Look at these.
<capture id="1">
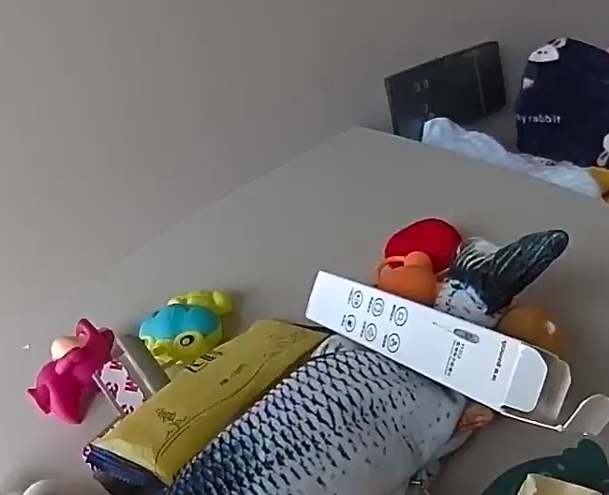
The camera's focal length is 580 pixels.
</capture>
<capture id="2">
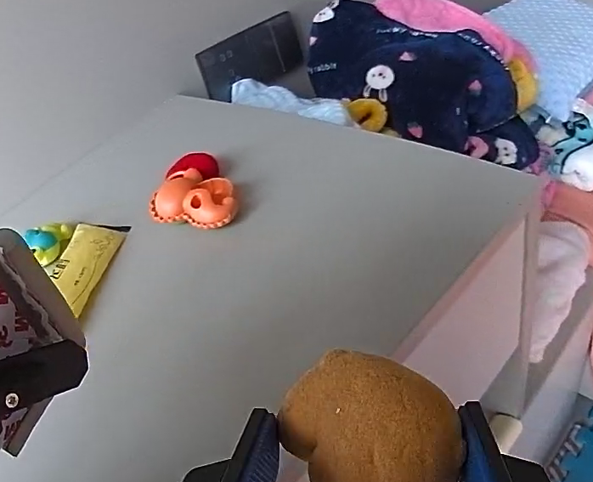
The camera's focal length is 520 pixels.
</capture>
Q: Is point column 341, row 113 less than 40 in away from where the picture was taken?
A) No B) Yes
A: B
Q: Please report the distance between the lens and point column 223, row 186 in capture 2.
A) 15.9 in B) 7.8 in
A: A
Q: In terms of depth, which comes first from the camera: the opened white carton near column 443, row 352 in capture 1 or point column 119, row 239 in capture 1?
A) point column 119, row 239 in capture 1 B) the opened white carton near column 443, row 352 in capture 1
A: B
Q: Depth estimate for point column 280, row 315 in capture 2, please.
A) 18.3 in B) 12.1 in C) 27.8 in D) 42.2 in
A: B
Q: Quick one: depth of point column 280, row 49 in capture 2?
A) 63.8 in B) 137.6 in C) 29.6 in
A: C
